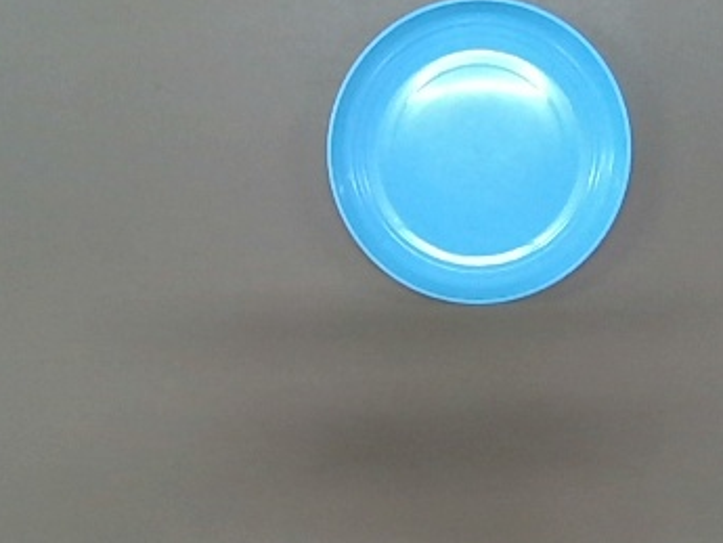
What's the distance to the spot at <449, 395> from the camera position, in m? About 0.582 m
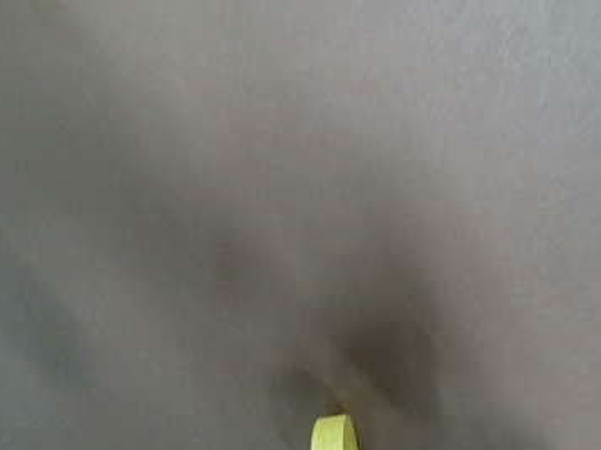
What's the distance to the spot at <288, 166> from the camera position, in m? About 0.162 m
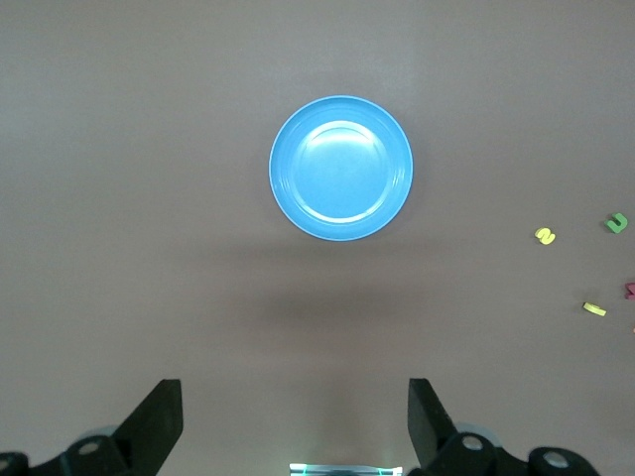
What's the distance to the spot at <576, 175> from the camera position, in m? About 0.538 m
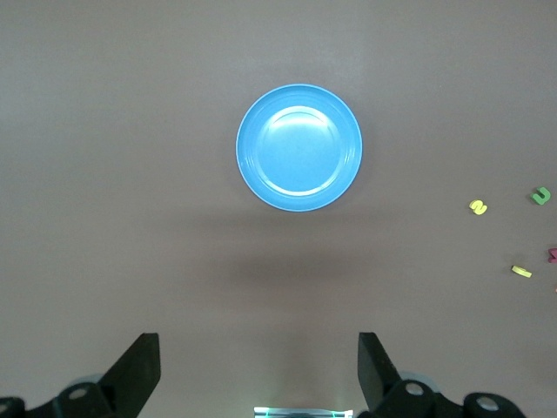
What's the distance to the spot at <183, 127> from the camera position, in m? About 0.550 m
